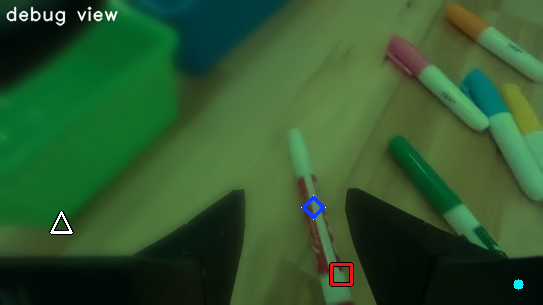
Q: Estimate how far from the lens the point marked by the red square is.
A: Around 117 mm.
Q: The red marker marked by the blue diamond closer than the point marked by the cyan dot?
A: Nope.
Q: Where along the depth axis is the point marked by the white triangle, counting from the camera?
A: Around 135 mm.
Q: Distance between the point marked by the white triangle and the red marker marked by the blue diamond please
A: Around 125 mm.
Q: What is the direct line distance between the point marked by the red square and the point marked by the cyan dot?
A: Around 83 mm.
